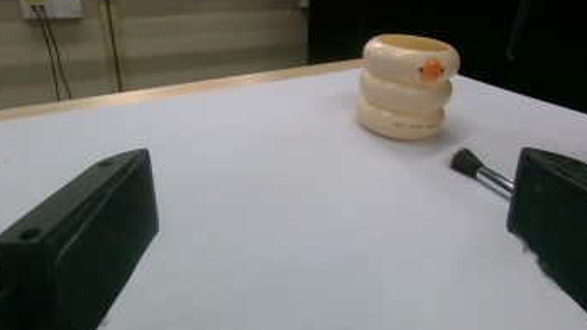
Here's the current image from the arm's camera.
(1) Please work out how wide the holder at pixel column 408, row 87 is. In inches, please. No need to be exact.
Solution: ~4 inches
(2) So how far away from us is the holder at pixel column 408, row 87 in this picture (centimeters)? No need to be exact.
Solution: ~38 centimeters
